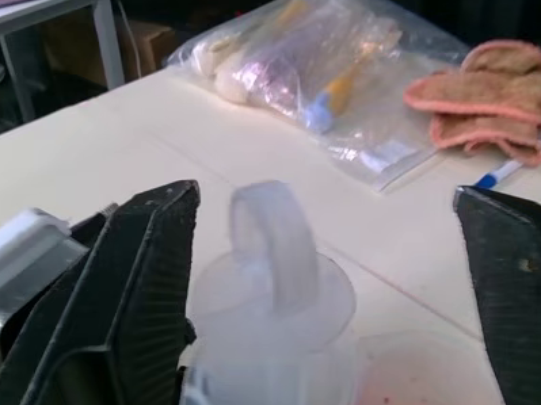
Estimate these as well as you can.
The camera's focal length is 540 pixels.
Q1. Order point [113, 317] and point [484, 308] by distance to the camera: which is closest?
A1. In this photo, of point [113, 317] and point [484, 308], the one closer to the camera is point [113, 317].

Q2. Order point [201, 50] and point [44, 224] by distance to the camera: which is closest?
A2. In this photo, of point [201, 50] and point [44, 224], the one closer to the camera is point [44, 224].

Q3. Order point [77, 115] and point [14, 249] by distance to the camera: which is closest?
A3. In this photo, of point [77, 115] and point [14, 249], the one closer to the camera is point [14, 249].

